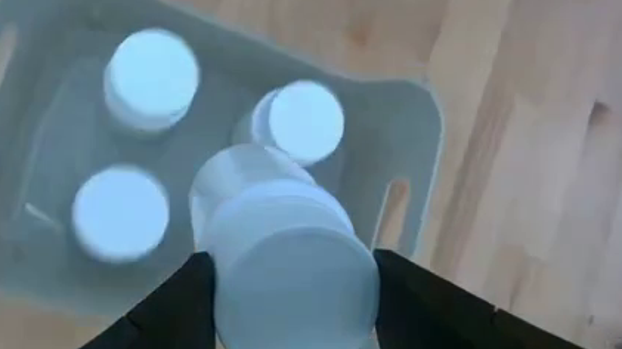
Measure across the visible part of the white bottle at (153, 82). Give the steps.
Physical span: about 3.7 cm
Edge pixels: (109, 60), (191, 101)
Apparent span = sqrt((191 - 109)^2 + (101 - 60)^2) = 92 px
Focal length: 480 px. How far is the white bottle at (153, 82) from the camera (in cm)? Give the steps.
Depth = focal length * physical span / apparent span = 480 * 3.7 / 92 = 19.3 cm
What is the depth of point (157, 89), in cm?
20.0
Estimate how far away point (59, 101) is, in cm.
25.6
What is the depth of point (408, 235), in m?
0.225
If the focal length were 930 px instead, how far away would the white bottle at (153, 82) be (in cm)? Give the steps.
Depth = focal length * physical span / apparent span = 930 * 3.7 / 92 = 37.4 cm
